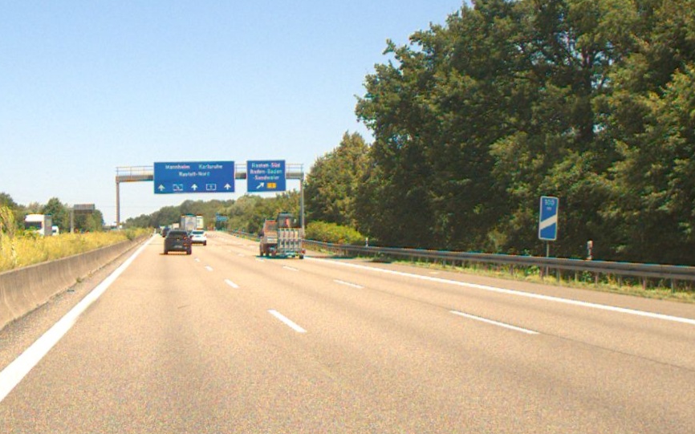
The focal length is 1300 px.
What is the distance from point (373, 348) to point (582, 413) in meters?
6.63

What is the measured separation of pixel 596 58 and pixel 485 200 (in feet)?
42.1

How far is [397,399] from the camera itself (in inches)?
490

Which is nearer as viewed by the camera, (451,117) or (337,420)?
(337,420)

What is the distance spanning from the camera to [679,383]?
1409 cm

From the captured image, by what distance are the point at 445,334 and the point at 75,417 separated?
10.6 metres

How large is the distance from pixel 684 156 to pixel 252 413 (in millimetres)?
41751

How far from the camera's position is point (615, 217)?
54.5m

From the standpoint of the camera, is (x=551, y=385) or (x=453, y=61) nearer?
(x=551, y=385)

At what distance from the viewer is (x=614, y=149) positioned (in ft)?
195

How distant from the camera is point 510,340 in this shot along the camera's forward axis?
19624 mm

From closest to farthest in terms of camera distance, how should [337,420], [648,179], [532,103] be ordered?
[337,420]
[648,179]
[532,103]

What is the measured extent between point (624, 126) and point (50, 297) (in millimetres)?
33791

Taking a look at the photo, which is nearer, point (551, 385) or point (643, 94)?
point (551, 385)

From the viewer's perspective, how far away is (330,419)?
11.0m

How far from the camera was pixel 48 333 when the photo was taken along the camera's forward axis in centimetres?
1938

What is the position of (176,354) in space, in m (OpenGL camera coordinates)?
(-2.20, -1.70, -16.59)

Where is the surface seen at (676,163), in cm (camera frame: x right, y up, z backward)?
(1139, 180, -4706)

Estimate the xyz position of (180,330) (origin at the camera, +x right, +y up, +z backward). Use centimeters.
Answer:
(-268, -175, -2067)

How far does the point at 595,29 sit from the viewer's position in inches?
2522

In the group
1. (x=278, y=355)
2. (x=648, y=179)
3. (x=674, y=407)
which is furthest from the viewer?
(x=648, y=179)

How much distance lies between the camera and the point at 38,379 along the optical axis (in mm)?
13447

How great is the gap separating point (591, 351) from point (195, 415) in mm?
8257
